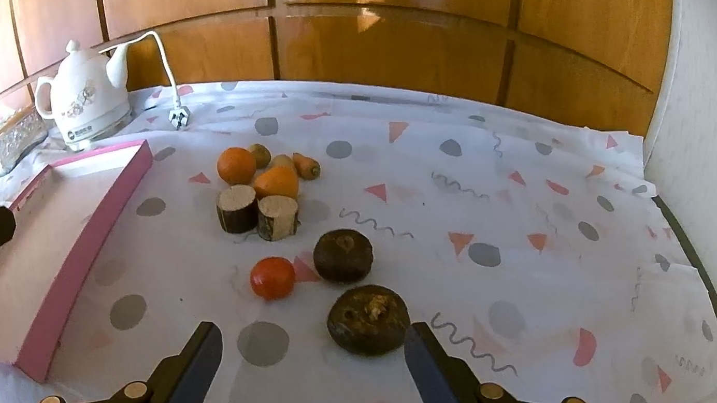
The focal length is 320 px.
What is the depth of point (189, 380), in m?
0.078
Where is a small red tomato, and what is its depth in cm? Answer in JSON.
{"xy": [271, 276], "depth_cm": 20.1}
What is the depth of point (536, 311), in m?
0.190
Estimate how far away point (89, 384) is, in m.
0.153
